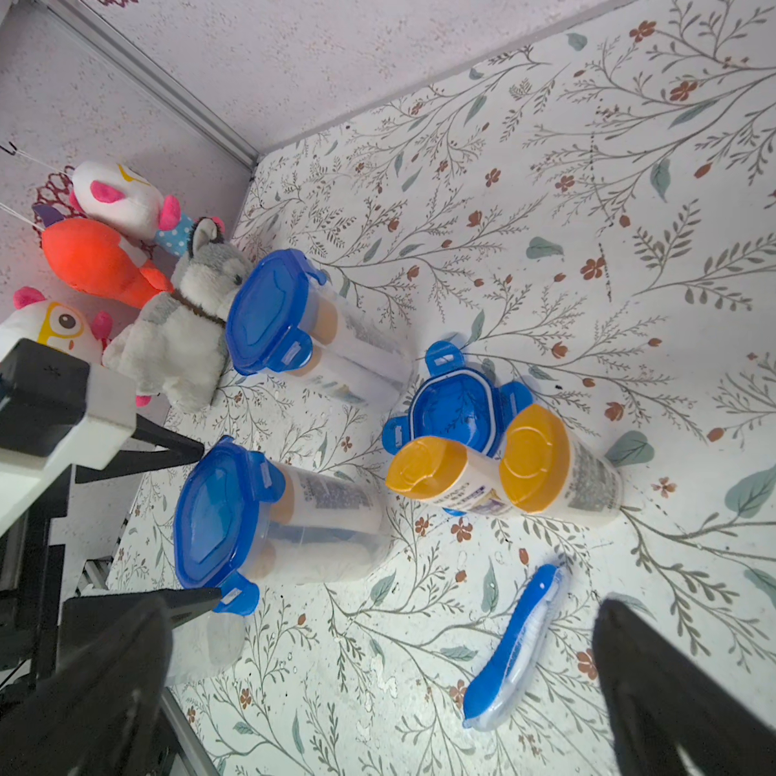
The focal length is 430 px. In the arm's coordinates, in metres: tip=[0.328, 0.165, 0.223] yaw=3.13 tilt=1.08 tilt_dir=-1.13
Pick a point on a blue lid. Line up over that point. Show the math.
Blue lid: pixel (235, 480)
Spot straight below the gripper: (626, 619)
Gap right in the image ≈ -0.171 m
Gap up in the image ≈ 0.068 m
Image right, in the arm's axes = (cos(yaw), sin(yaw)) = (cos(3.13), sin(3.13)) = (-1.000, 0.012)
Image up, in the arm's axes = (-sin(yaw), cos(yaw)) = (-0.012, -1.000)
Move = gap right × image right + gap up × image up = -0.171 × (-1.000, 0.012) + 0.068 × (-0.012, -1.000) = (0.170, -0.070) m
Goal = tip + move = (0.328, 0.165) + (0.170, -0.070) = (0.498, 0.095) m
Length of the move = √(0.170² + (-0.070)²) = 0.184 m
Already lined up (within 0.02 m)? 0.184 ≥ 0.02, so no
